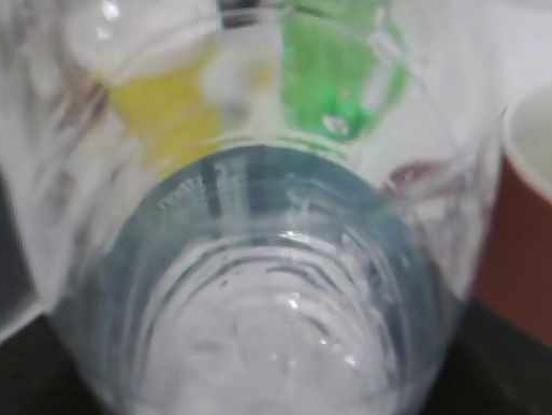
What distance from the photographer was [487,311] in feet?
0.296

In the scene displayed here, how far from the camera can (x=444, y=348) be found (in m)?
0.087

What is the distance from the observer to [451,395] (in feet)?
0.278

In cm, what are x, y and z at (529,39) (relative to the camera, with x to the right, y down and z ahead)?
(17.4, -11.5, 35.9)

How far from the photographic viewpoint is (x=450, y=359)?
0.278 ft

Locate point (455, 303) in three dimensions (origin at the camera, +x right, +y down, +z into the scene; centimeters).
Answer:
(3.1, 1.6, 9.3)

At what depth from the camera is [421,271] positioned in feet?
0.342

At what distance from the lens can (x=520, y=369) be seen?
7.3 centimetres

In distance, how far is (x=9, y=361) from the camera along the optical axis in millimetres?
74

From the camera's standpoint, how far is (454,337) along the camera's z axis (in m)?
0.083

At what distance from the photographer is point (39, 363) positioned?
74 mm

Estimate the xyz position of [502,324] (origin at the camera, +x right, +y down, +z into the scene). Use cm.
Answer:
(3.6, 1.8, 8.6)
